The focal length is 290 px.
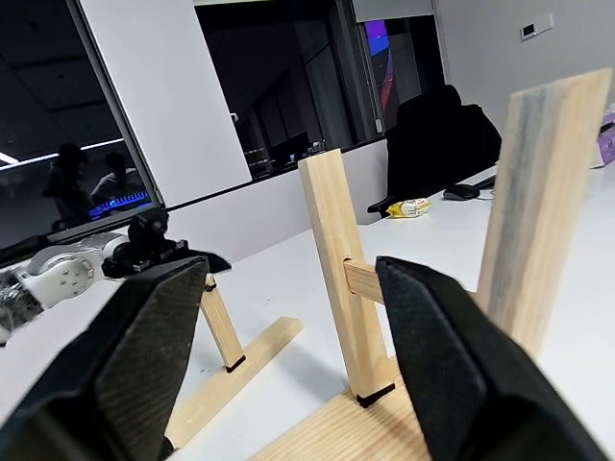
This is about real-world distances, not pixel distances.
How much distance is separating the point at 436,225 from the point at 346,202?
515 mm

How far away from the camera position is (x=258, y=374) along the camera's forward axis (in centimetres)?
36.6

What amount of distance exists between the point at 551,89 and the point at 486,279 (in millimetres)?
80

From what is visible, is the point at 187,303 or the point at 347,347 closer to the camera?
the point at 187,303

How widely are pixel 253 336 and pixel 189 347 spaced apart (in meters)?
0.384

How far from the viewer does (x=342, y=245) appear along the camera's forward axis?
0.820 feet

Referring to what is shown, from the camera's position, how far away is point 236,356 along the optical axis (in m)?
0.368

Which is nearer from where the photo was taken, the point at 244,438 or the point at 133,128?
the point at 244,438

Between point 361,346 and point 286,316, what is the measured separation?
0.801ft

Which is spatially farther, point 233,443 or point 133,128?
point 133,128

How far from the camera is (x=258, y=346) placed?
40.2 centimetres

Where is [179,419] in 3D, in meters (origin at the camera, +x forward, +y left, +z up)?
(0.329, 0.134, -0.193)

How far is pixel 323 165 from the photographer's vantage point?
0.805 feet

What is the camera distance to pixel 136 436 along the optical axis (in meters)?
0.064

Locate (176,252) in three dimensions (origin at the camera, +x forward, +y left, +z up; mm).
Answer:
(359, 150, -5)

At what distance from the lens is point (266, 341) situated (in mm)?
409

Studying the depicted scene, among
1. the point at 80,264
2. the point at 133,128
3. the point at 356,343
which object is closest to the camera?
the point at 356,343

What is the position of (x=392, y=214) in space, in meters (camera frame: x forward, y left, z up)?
(0.829, -0.267, 0.095)

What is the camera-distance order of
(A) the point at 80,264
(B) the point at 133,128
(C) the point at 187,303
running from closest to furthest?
(C) the point at 187,303 → (A) the point at 80,264 → (B) the point at 133,128

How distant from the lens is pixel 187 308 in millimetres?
87

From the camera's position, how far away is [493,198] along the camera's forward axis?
0.130m

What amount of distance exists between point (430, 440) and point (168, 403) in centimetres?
6.6
